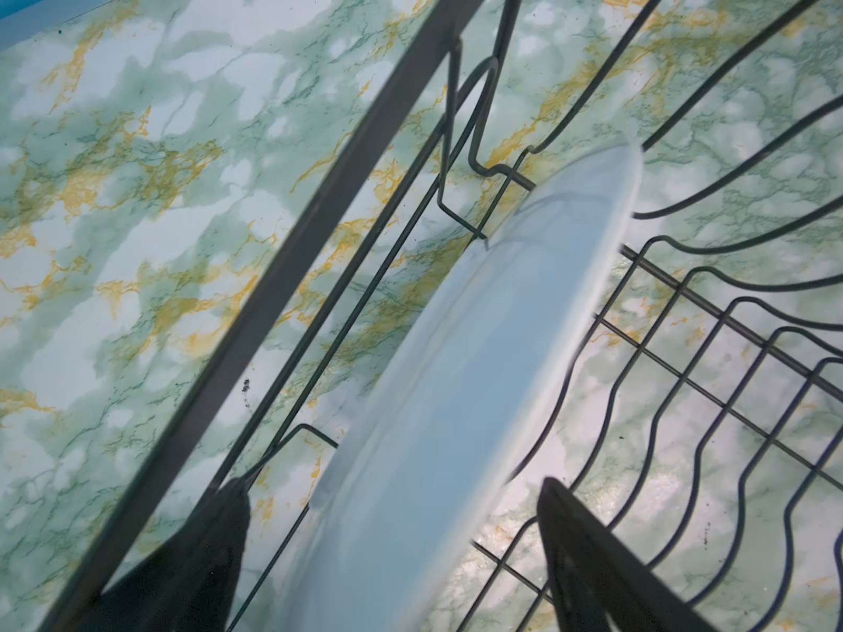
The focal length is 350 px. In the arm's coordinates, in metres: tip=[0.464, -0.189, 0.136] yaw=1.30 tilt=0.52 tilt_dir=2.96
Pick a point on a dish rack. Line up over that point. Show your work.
Dish rack: pixel (732, 306)
Spot straight below the gripper: (397, 394)
Gap right in the picture: about 0.196 m
Gap up in the picture: about 0.048 m
Picture right, in the arm's axes = (cos(yaw), sin(yaw)) = (cos(1.30), sin(1.30)) = (0.267, 0.964)
Picture up, in the arm's axes = (-sin(yaw), cos(yaw)) = (-0.964, 0.267)
Move = gap right * picture right + gap up * picture up = 0.196 * (0.267, 0.964) + 0.048 * (-0.964, 0.267) = (0.006, 0.202) m
Goal = tip + move = (0.464, -0.189) + (0.006, 0.202) = (0.470, 0.013) m
Distance to move = sqrt(0.006^2 + 0.202^2) = 0.202 m
Lined up already (within 0.02 m)? 0.202 >= 0.02, so no
